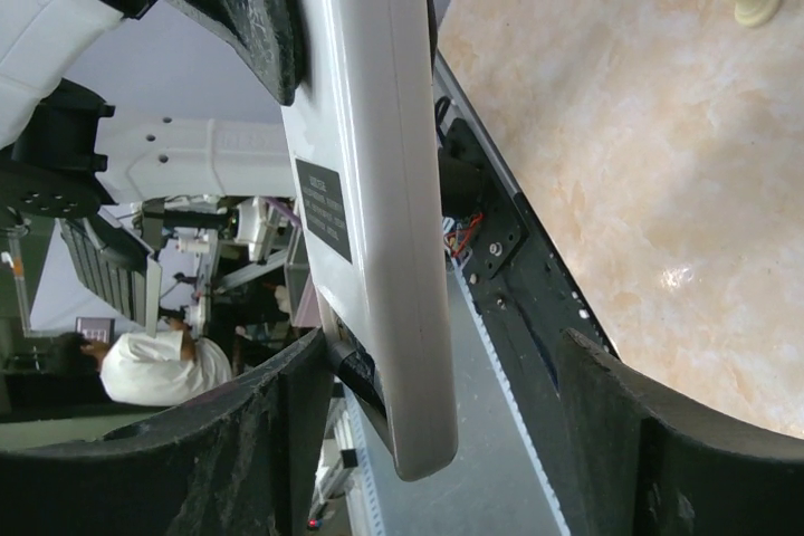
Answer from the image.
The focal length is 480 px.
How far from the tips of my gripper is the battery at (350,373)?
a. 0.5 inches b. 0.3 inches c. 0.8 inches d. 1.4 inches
d
